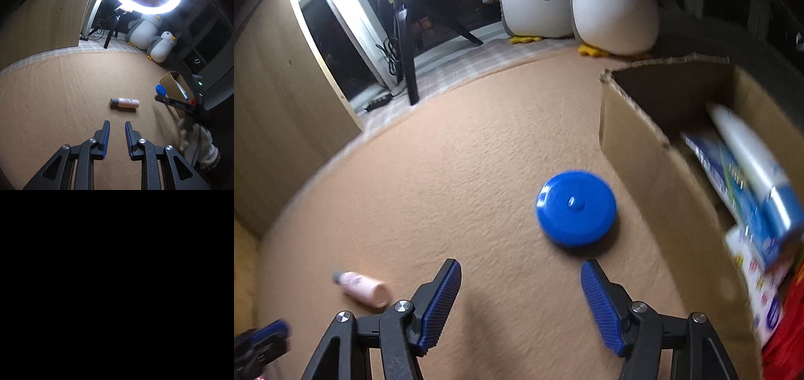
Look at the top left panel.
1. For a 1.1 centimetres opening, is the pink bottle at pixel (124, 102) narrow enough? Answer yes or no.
No.
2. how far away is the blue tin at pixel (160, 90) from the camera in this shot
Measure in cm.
Approx. 30.7 centimetres.
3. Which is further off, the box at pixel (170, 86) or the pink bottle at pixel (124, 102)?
The box.
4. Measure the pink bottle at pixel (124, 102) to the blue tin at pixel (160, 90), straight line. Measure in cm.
Approx. 18.1 centimetres.
